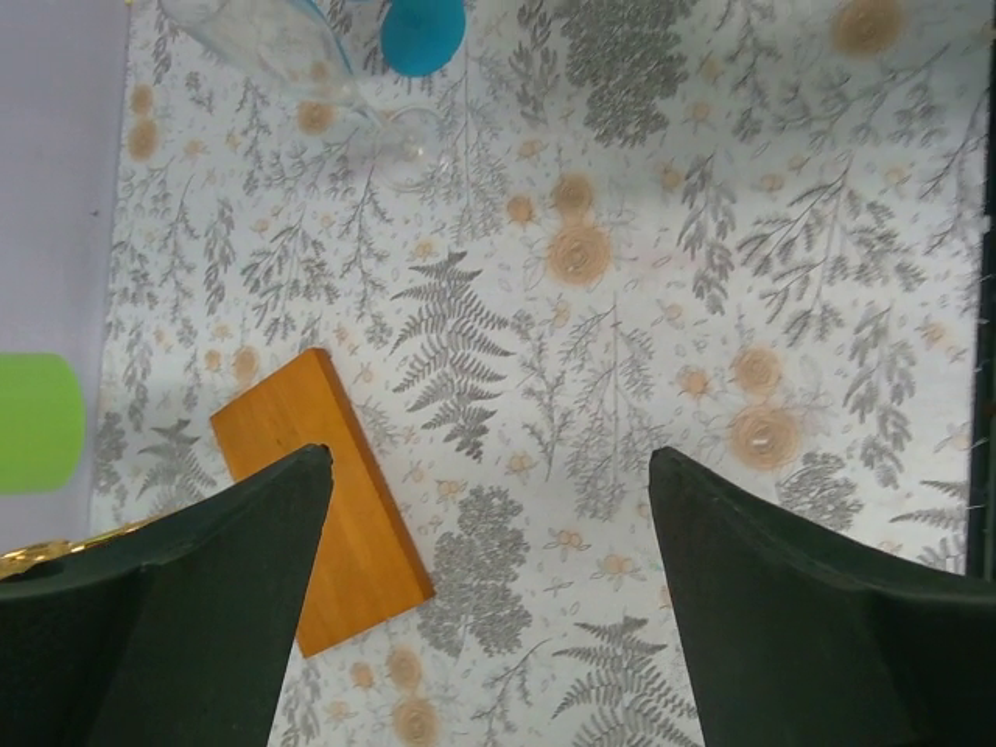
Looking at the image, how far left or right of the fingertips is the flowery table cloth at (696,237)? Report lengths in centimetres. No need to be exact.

Right 13 centimetres.

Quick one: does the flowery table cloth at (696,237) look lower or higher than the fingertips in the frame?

Higher.

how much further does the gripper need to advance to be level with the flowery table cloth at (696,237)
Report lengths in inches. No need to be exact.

Approximately 10 inches.

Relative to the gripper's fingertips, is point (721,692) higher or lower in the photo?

Lower.

